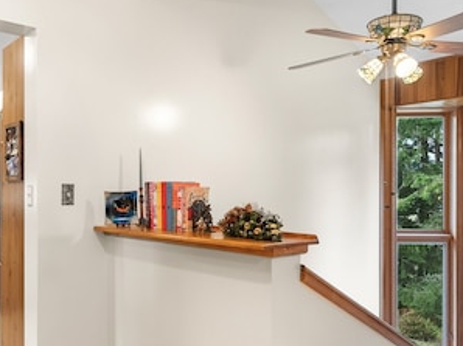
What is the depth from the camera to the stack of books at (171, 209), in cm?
252.0
